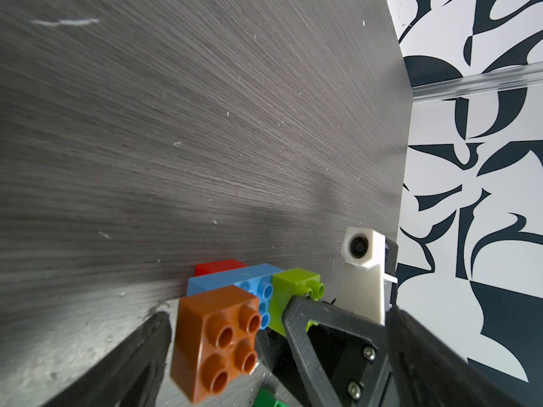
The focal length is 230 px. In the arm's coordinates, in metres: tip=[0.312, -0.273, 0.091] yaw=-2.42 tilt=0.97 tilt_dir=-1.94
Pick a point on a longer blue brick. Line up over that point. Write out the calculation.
Longer blue brick: pixel (253, 277)
Where the gripper would land: (182, 278)
Error right in the picture ≈ 0.023 m
Error up in the picture ≈ 0.002 m
Picture right, in the arm's axes = (cos(yaw), sin(yaw)) = (cos(-2.42), sin(-2.42)) = (-0.751, -0.661)
Picture up, in the arm's axes = (-sin(yaw), cos(yaw)) = (0.661, -0.751)
Move = error right × picture right + error up × picture up = 0.023 × (-0.751, -0.661) + 0.002 × (0.661, -0.751) = (-0.016, -0.017) m
Goal = tip + move = (0.312, -0.273) + (-0.016, -0.017) = (0.296, -0.290) m
Distance to move = √((-0.016)² + (-0.017)²) = 0.023 m
Lined up already (within 0.02 m)? 0.023 ≥ 0.02, so no
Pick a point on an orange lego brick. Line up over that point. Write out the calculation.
Orange lego brick: pixel (219, 317)
Where the gripper would land: (182, 278)
Error right in the picture ≈ -0.018 m (as if seen from straight overhead; perspective puts the point's pixel right of the landing spot)
Error up in the picture ≈ 0.007 m (as if seen from straight overhead; perspective puts the point's pixel below the landing spot)
Picture right, in the arm's axes = (cos(yaw), sin(yaw)) = (cos(-2.42), sin(-2.42)) = (-0.751, -0.661)
Picture up, in the arm's axes = (-sin(yaw), cos(yaw)) = (0.661, -0.751)
Move = error right × picture right + error up × picture up = -0.018 × (-0.751, -0.661) + 0.007 × (0.661, -0.751) = (0.018, 0.007) m
Goal = tip + move = (0.312, -0.273) + (0.018, 0.007) = (0.330, -0.266) m
Distance to move = √(0.018² + 0.007²) = 0.019 m
Lined up already (within 0.02 m)? 0.019 < 0.02, so yes
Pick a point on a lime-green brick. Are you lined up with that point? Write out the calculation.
Lime-green brick: pixel (295, 282)
Where the gripper would land: (182, 278)
Error right in the picture ≈ 0.042 m
Error up in the picture ≈ -0.002 m
Picture right, in the arm's axes = (cos(yaw), sin(yaw)) = (cos(-2.42), sin(-2.42)) = (-0.751, -0.661)
Picture up, in the arm's axes = (-sin(yaw), cos(yaw)) = (0.661, -0.751)
Move = error right × picture right + error up × picture up = 0.042 × (-0.751, -0.661) + (-0.002) × (0.661, -0.751) = (-0.033, -0.026) m
Goal = tip + move = (0.312, -0.273) + (-0.033, -0.026) = (0.279, -0.299) m
Distance to move = √((-0.033)² + (-0.026)²) = 0.042 m
Lined up (within 0.02 m)? 0.042 ≥ 0.02, so no
